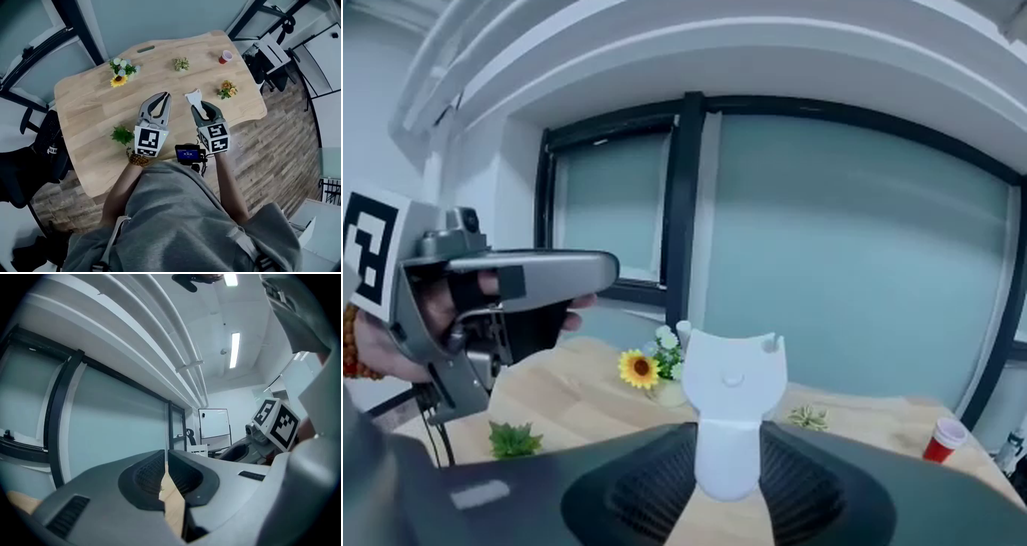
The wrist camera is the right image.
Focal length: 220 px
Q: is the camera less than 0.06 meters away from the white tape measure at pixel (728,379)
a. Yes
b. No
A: b.
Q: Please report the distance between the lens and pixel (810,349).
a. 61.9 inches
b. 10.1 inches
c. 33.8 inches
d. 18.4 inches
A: c.
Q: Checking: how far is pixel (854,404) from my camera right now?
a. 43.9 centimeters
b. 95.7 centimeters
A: a.
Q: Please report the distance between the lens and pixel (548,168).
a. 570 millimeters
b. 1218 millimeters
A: b.
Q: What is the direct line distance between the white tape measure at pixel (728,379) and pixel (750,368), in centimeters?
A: 1.2 centimeters
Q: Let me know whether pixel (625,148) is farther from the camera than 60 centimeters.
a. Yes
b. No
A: a.
